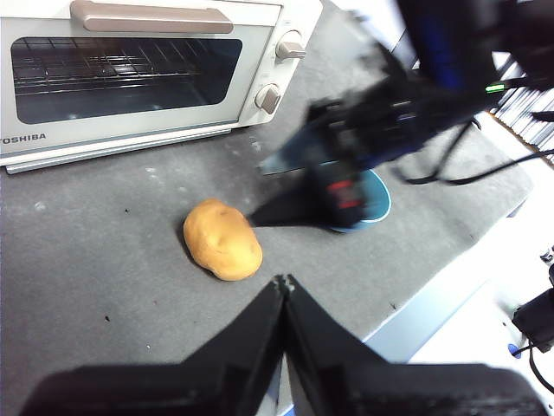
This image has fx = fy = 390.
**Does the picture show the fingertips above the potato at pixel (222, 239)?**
no

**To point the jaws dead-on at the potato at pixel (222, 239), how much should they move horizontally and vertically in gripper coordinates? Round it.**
left by 6 centimetres, then down by 9 centimetres

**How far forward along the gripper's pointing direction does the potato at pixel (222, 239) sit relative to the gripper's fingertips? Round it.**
25 centimetres

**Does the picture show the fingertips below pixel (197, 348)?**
no

